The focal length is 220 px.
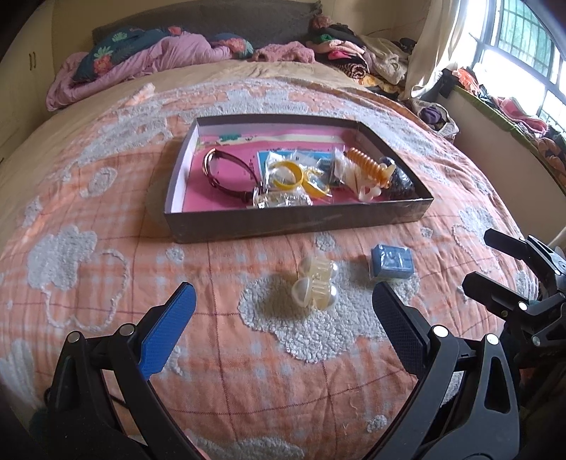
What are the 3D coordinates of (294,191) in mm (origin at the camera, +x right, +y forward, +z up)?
(12, 219, 35)

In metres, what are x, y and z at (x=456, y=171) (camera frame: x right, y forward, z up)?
(0.392, 0.366, 0.123)

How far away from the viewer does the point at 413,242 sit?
23.0cm

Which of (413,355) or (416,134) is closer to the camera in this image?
(413,355)

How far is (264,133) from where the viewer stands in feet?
1.150

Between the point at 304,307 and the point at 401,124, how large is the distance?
585mm

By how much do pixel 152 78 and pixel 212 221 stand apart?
1190 mm

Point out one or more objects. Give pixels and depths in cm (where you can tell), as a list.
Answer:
- small blue box [392, 263]: 18.6 cm
- orange spiral hair clip [368, 166]: 24.7 cm
- dark red bracelet [226, 173]
- dark tray [301, 222]: 20.5 cm

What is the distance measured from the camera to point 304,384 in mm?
132

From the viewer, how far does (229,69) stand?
0.846m

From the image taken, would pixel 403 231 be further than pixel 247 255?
Yes

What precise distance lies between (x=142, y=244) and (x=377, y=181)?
270mm

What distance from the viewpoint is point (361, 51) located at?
120.5 cm

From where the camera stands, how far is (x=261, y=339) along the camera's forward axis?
0.151 m

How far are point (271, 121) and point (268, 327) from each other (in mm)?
318

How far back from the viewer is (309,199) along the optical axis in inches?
8.81

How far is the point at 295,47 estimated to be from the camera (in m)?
1.175

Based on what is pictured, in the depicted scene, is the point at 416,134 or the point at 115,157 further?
the point at 416,134
